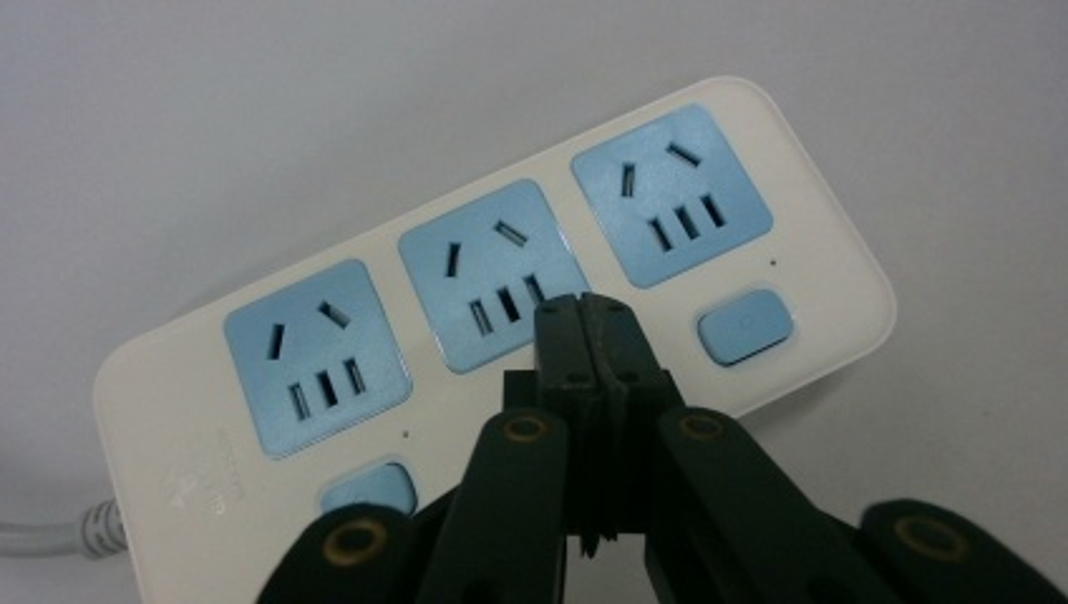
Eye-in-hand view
Q: From the camera's view, a person staring at the small blue rounded button at x=746, y=325 hears 'look at the white glossy rounded-corner power strip'. Which way do they turn, right or left?
A: left
Q: From the camera's view, which of left or right makes the statement 'the small blue rounded button at x=746, y=325 lies to the ___ of the white glossy rounded-corner power strip' true?
A: right
